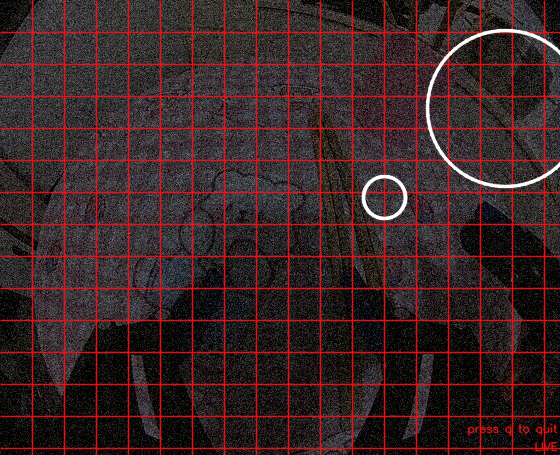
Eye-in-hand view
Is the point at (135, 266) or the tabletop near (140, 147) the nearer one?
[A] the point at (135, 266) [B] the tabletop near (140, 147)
A

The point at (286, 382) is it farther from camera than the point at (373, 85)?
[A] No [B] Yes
A

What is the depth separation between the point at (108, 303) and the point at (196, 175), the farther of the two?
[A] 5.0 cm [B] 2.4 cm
A

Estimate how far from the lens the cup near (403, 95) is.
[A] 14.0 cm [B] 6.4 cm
A

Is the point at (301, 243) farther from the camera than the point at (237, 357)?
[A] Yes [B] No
A

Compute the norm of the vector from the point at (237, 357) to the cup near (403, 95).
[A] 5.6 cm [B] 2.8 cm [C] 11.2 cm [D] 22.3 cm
D

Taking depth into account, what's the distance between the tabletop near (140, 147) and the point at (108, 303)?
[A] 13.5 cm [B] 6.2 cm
A

